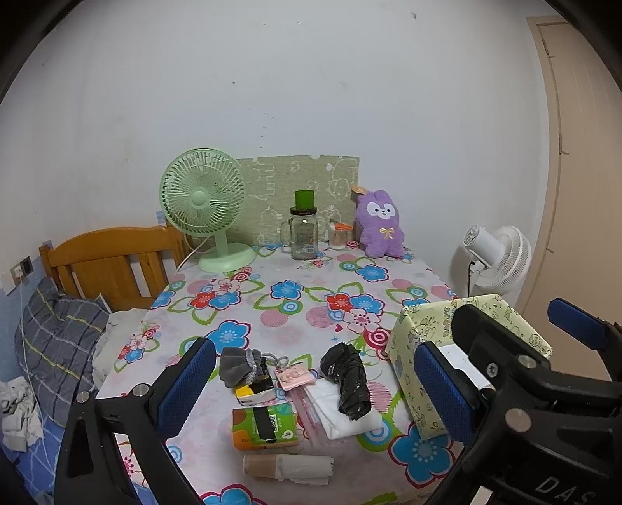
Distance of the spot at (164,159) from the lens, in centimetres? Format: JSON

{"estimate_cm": 59.9}

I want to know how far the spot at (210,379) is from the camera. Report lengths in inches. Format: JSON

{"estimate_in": 11.9}

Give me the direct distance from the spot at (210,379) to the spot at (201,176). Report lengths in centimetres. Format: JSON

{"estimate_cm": 40.4}

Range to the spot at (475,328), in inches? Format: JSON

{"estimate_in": 3.1}

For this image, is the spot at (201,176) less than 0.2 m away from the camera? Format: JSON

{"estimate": false}

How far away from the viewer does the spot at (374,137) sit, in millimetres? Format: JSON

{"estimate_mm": 653}

